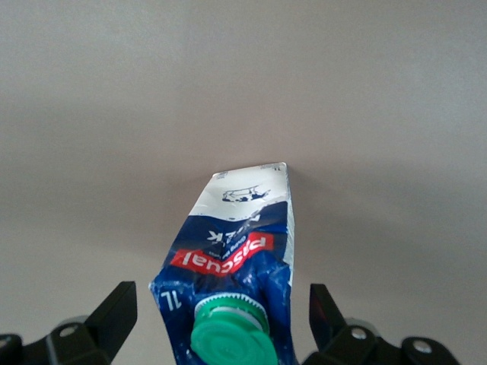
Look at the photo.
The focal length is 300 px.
Operator: The gripper needs to line up with the green cap; what side-to-side move does that take?
Robot: 0.2 inches right
Operator: Say the depth of the green cap.
[A] 6.1 inches [B] 8.7 inches [C] 4.3 inches [D] 12.3 inches
Robot: C
